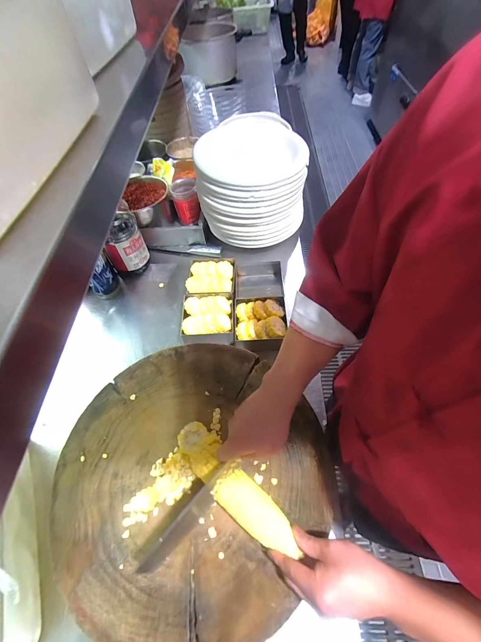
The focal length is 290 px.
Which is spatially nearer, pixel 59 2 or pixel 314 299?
pixel 59 2

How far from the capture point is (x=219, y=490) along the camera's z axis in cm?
43.9

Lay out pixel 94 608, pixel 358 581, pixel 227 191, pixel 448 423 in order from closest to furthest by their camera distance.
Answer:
1. pixel 448 423
2. pixel 358 581
3. pixel 94 608
4. pixel 227 191

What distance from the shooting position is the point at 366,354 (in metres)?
0.36

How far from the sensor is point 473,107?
199 mm

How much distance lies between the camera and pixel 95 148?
20.8 cm

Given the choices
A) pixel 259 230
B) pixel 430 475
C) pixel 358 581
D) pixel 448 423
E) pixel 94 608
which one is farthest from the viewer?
pixel 259 230

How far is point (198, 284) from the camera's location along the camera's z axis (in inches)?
30.40

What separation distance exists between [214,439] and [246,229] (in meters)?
0.55

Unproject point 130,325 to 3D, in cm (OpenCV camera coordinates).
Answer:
(-29.1, 1.2, 77.3)

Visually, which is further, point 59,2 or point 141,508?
point 141,508

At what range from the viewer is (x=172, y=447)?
52.4 centimetres

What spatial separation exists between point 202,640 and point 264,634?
3.20 inches

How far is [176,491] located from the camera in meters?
0.48

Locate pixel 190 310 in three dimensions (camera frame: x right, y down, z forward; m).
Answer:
(-0.122, -0.026, 0.720)

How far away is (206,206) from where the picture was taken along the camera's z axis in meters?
0.78

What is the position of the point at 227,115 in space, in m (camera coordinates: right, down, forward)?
(-0.049, -0.779, 1.112)

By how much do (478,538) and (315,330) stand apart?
251 millimetres

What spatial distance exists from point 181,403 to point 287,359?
251 millimetres

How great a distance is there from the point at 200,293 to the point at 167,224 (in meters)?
0.36

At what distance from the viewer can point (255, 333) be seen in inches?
26.58

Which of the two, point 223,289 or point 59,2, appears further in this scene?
point 223,289

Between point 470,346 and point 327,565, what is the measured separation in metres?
0.31
